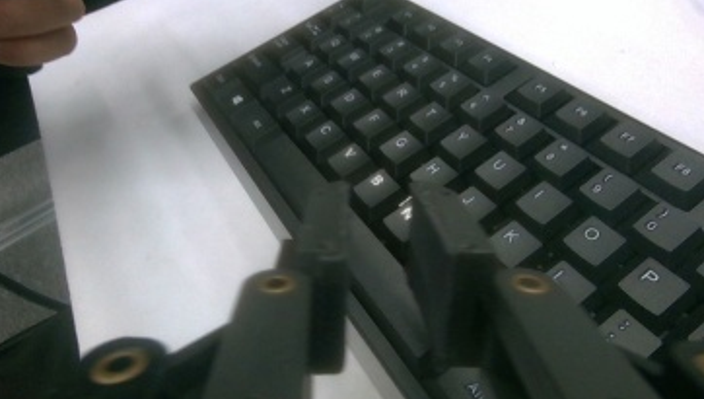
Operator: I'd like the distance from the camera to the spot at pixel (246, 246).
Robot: 18 cm
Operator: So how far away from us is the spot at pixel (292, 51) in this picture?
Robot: 22 cm
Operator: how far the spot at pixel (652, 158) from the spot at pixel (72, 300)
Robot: 23 cm
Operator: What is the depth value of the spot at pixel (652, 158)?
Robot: 15 cm
